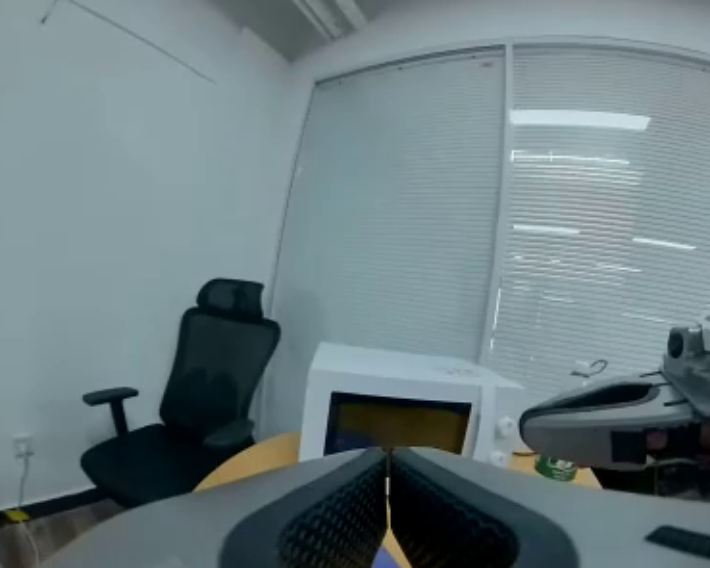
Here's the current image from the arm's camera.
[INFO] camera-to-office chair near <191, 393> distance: 114.8 cm
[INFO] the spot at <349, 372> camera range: 47.8 cm
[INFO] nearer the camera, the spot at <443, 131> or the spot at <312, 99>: The spot at <443, 131>
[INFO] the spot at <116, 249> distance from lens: 104.6 cm
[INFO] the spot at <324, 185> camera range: 145.7 cm
